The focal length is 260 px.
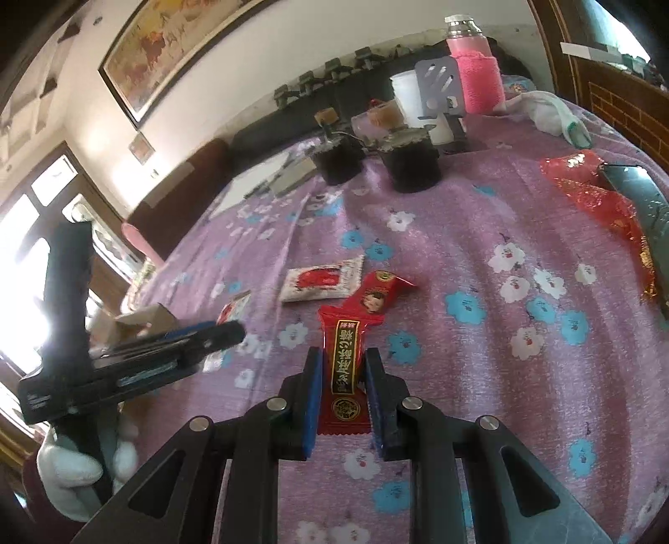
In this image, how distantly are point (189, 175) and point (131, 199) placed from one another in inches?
72.10

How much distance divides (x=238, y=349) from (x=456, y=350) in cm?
18.0

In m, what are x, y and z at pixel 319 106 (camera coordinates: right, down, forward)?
(-0.119, -1.004, 1.164)

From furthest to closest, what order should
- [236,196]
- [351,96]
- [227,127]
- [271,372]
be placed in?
[227,127] > [351,96] > [236,196] > [271,372]

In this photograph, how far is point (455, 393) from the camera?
119 mm

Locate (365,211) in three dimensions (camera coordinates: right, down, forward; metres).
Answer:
(0.024, -0.078, 0.253)

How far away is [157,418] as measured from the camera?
8.05 inches

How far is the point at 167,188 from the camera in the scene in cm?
118.3

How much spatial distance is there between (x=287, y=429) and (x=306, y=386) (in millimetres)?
19

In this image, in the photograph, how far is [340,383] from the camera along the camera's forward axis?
0.11 metres

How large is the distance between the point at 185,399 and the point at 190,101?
2.14 meters

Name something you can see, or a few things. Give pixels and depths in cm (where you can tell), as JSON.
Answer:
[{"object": "phone", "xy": [646, 209]}, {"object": "pink flask", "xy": [475, 63]}, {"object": "red snack bar", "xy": [345, 368], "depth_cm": 11.3}]

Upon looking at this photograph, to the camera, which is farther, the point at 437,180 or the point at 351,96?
the point at 351,96

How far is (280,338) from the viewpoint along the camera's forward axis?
0.20 metres

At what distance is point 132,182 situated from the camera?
198.7cm

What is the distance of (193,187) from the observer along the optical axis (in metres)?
1.34

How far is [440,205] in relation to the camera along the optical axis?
210mm

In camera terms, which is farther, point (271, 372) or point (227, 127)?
point (227, 127)
